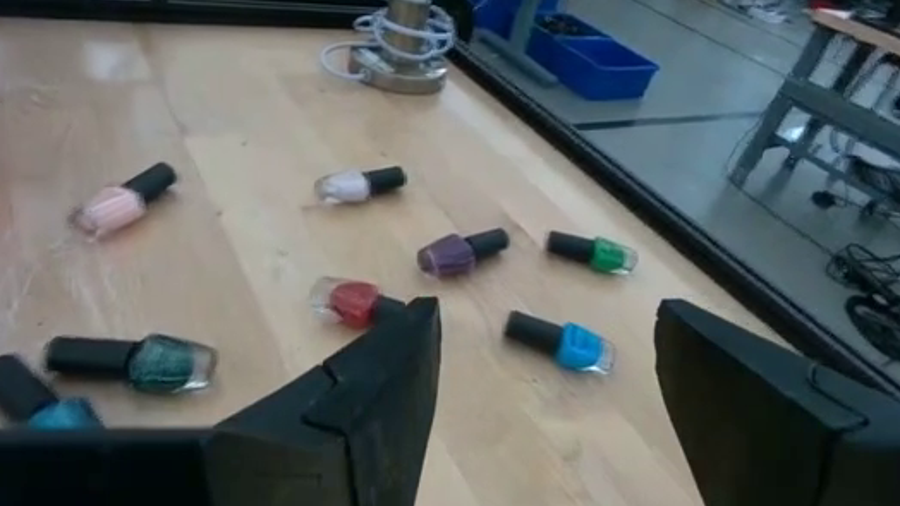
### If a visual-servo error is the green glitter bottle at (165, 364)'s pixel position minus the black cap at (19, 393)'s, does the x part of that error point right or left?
right

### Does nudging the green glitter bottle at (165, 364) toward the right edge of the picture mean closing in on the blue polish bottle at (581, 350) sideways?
yes

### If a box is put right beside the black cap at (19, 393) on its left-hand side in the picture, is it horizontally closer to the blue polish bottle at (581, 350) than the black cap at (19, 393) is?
no

